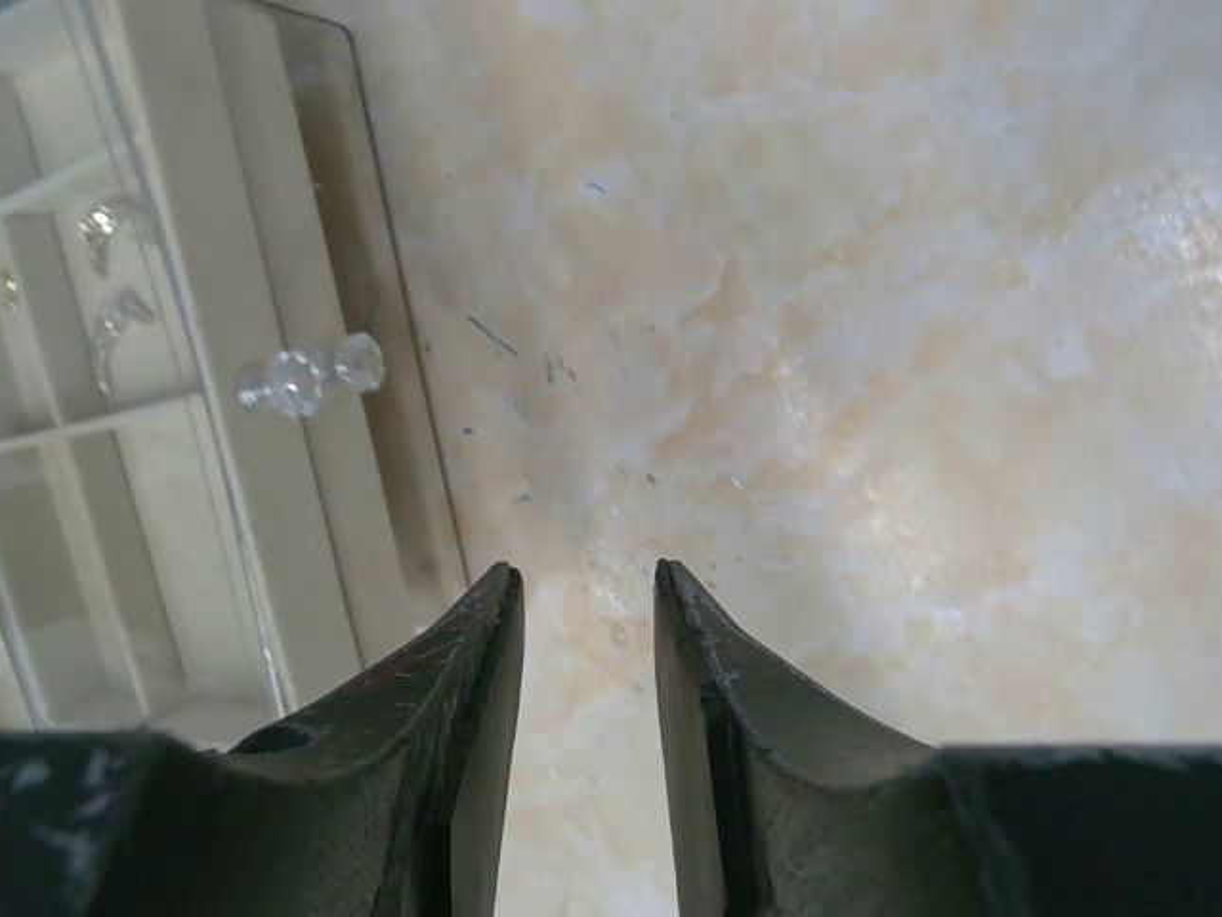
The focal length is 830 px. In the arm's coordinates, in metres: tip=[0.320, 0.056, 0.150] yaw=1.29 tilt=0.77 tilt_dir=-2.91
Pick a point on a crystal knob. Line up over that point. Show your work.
Crystal knob: pixel (279, 386)
Going straight down, the gripper lands at: (773, 445)
Offset right in the picture ≈ -0.116 m
Offset up in the picture ≈ 0.023 m
Picture right, in the arm's axes = (cos(yaw), sin(yaw)) = (cos(1.29), sin(1.29)) = (0.277, 0.961)
Picture up, in the arm's axes = (-sin(yaw), cos(yaw)) = (-0.961, 0.277)
Move = offset right · picture right + offset up · picture up = -0.116 · (0.277, 0.961) + 0.023 · (-0.961, 0.277) = (-0.054, -0.105) m
New position = tip + move = (0.320, 0.056) + (-0.054, -0.105) = (0.266, -0.049) m
Length of the move = √((-0.054)² + (-0.105)²) = 0.118 m
Lined up already (within 0.02 m)? 0.118 ≥ 0.02, so no
